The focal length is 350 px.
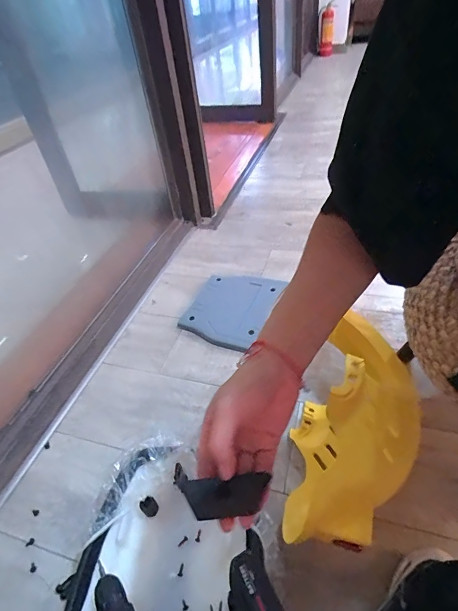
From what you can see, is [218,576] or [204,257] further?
[204,257]

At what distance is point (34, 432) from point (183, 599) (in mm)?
497

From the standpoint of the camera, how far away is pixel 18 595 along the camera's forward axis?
0.576m

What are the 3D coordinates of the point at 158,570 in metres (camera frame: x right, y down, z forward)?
(-0.104, 0.390, 0.512)

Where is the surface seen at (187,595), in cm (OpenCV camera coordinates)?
(-5.8, 40.9, 49.0)

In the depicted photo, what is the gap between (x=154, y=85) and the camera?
1.153 meters

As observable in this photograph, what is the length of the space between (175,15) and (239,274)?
0.831 m

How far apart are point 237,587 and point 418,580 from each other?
0.253 m

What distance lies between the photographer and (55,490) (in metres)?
0.694

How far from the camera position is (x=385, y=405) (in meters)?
0.598

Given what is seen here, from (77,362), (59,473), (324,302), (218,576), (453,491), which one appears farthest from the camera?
(77,362)

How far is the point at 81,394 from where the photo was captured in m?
0.849

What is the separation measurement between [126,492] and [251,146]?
2.310 metres

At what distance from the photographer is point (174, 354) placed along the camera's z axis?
92.8 cm

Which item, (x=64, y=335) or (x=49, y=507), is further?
(x=64, y=335)

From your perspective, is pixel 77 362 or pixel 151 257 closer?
pixel 77 362

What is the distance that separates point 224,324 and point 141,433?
354 mm

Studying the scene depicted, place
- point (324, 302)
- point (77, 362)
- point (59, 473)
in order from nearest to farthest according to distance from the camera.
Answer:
point (324, 302)
point (59, 473)
point (77, 362)

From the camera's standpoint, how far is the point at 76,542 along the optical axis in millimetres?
625

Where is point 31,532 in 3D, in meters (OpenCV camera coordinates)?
(-0.362, 0.415, 0.640)

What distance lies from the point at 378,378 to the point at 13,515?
725 millimetres

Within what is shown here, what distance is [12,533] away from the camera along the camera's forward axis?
640 mm

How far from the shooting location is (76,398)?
0.845 m
